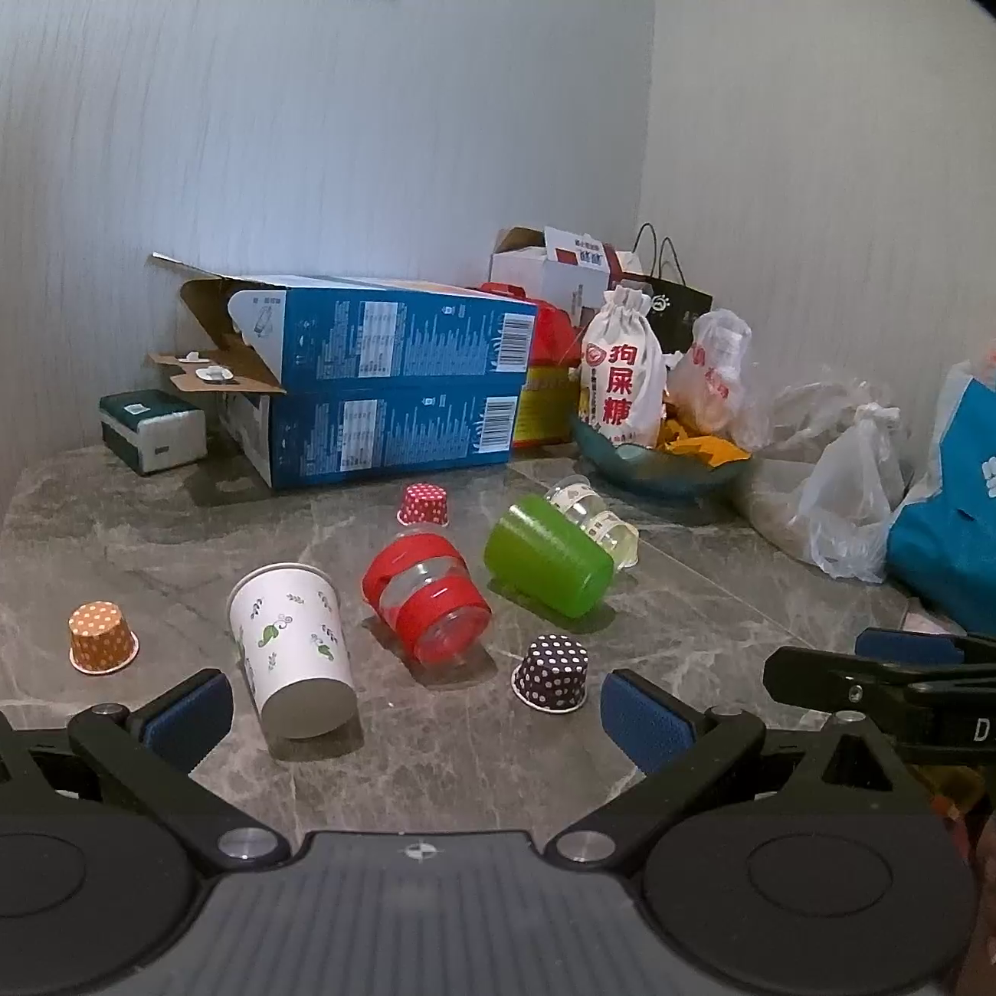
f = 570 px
Operator: Does the white leaf-print paper cup at (293, 648) fail to be farther from the camera than the tissue pack?
Robot: yes
Operator: For someone standing across from the camera and looking straight back at it, is the tissue pack to the left or right of the green plastic cup at (546, 564)?
Robot: right
Operator: Does a leftward nudge carry the tissue pack away from the centre or toward the centre of the image?
Robot: away from the centre
Operator: Using top-left origin pixel coordinates, which of the white leaf-print paper cup at (293, 648) or the tissue pack has the maximum vertical coordinate?
Robot: the white leaf-print paper cup
Operator: Sliding a ruler held flat across the picture from its bottom edge upward, which of the tissue pack or the white leaf-print paper cup at (293, 648) does the ruler reach first?
Robot: the white leaf-print paper cup
Operator: Which would a tape measure from the camera show a smaller reading for, the tissue pack or the white leaf-print paper cup at (293, 648)?
Robot: the white leaf-print paper cup
